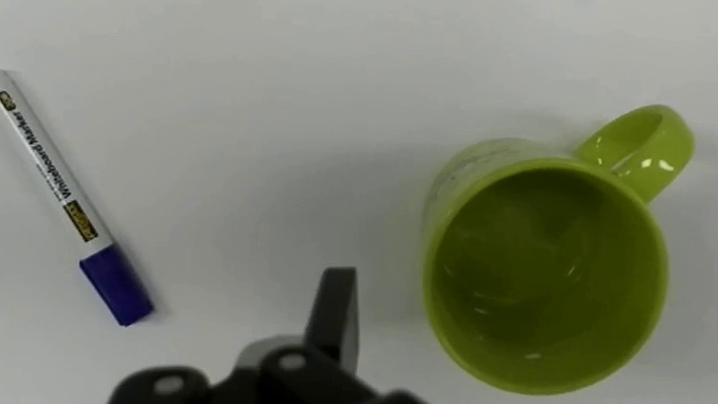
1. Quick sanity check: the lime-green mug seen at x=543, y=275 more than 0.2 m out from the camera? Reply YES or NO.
YES
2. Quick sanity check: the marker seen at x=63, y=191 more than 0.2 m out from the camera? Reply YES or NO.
YES
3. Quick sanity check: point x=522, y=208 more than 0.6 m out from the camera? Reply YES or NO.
NO
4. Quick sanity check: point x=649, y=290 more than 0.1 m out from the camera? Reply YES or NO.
YES
